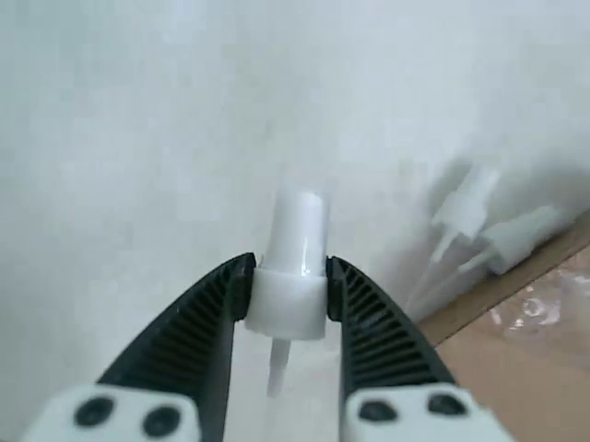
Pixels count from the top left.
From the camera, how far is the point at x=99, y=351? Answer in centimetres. ~23.2 cm
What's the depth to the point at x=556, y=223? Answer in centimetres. ~21.9 cm
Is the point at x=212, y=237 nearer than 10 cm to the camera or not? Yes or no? no
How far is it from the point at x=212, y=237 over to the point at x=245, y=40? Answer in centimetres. ~11.5 cm
